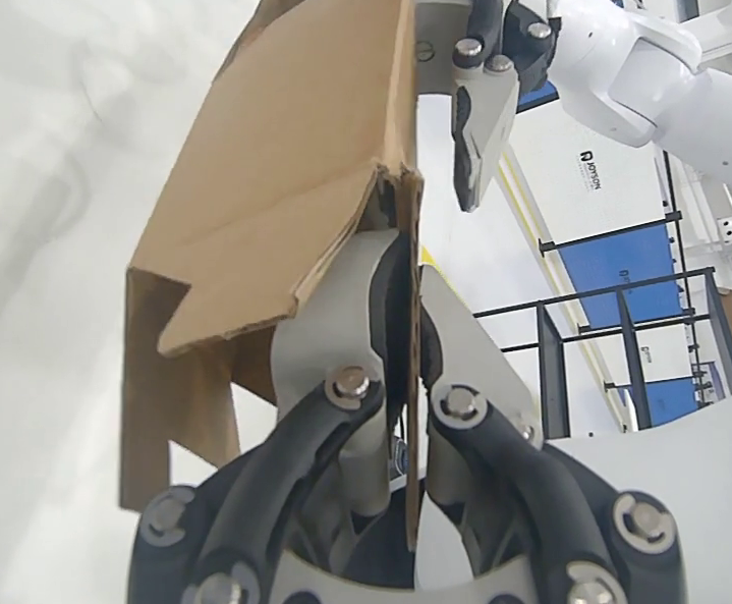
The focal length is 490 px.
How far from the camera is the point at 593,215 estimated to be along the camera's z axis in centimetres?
371.2

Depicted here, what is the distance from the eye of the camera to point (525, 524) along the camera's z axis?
69mm

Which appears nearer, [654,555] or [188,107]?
[654,555]

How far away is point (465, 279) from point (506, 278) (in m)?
0.687

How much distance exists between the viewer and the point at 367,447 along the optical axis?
0.287ft

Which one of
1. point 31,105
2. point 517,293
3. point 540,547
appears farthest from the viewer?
point 517,293

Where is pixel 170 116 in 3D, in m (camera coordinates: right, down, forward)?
(-0.136, -0.129, 0.340)

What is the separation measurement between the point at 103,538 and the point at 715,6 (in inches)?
259.91

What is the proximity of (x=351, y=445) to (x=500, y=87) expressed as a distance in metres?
0.114

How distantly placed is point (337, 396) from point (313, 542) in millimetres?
23

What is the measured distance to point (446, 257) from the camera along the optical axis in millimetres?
2364

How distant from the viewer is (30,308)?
24.5 cm

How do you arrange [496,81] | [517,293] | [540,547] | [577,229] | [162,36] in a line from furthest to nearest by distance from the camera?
[577,229], [517,293], [162,36], [496,81], [540,547]

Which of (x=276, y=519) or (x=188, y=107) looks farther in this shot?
(x=188, y=107)

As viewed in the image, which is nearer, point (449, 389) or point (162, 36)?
point (449, 389)

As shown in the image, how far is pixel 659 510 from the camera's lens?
70 mm

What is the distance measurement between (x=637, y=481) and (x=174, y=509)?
0.433 metres

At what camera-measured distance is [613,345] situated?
160.26 inches

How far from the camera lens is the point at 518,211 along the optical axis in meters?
3.660

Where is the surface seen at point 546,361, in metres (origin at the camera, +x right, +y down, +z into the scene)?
(0.739, 0.244, 1.962)

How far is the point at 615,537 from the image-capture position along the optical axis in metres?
0.067

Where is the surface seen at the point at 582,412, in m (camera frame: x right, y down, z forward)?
(1.697, 0.866, 3.726)
